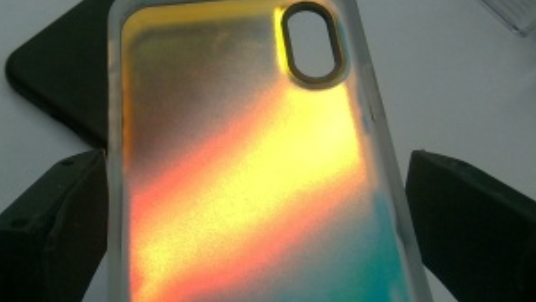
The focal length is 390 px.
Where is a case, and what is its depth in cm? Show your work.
Position in the image: (249, 202)
Endpoints: (108, 176), (399, 176)
Size in the image = 399 - 108 = 291 px
Real size ≈ 6.4 cm
Distance = focal length · real size / size in the image = 390 · 6.4 / 291 = 8.6 cm
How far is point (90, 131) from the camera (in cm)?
16.5
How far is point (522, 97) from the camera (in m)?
0.26
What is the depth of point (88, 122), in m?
0.17
